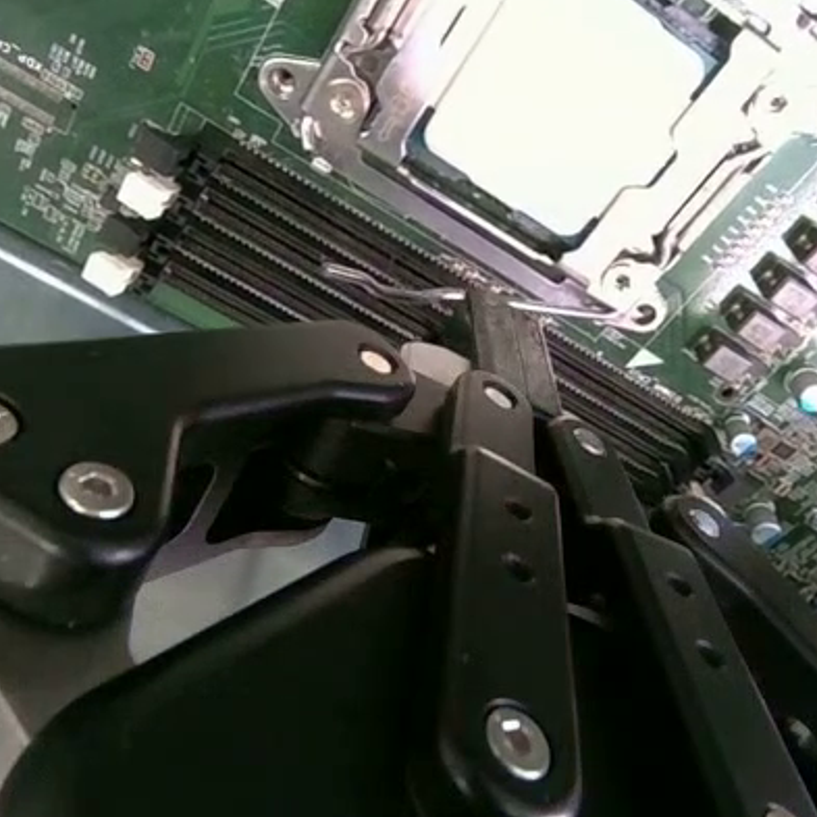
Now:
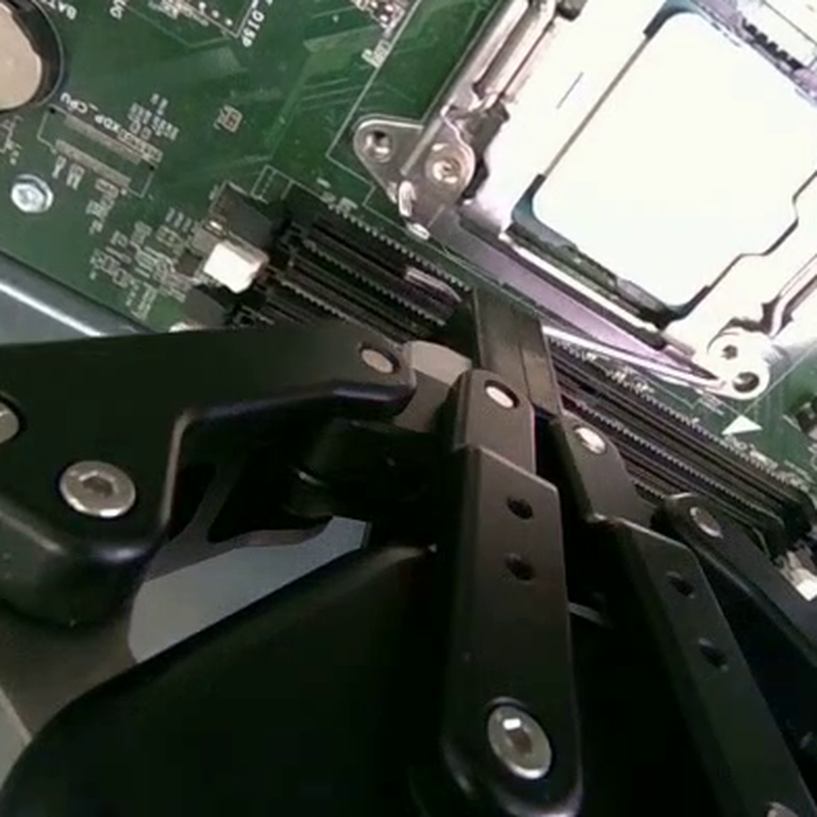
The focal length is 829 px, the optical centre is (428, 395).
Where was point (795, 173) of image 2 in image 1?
[668, 106]
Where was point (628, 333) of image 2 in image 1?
[527, 266]
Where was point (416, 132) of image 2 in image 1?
[315, 69]
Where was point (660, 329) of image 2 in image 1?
[555, 261]
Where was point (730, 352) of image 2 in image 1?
[623, 283]
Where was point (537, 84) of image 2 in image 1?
[421, 20]
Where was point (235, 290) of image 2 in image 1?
[149, 218]
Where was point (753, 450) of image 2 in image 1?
[657, 383]
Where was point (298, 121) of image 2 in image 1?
[207, 60]
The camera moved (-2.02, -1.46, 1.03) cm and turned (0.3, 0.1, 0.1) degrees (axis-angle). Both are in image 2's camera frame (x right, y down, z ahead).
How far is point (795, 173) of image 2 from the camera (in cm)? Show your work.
Same point in image 1: (668, 106)
Lens distortion: small
Without the rotation = (668, 106) rotated by (-0.3, -0.1, -0.1) degrees = (666, 111)
Shift in x = 666 − 795 = -129 px
Pixels from centre = 666 − 428 = 238 px
Depth = (focal length × move right − pixels from centre × move ahead) / shift = (829 × (-2.02) − 238 × 1.03) / (-129) = (-1674.58 − 245.14) / (-129) = -1919.72 / (-129) = 14.9 cm
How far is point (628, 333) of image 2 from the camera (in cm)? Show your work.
Same point in image 1: (527, 266)
Lens distortion: small
Without the rotation = (527, 266) rotated by (-0.3, -0.1, -0.1) degrees = (525, 270)
Shift in x = 525 − 628 = -103 px
Pixels from centre = 525 − 428 = 97 px
Depth = (focal length × move right − pixels from centre × move ahead) / shift = (829 × (-2.02) − 97 × 1.03) / (-103) = (-1674.58 − 99.91) / (-103) = -1774.49 / (-103) = 17.2 cm
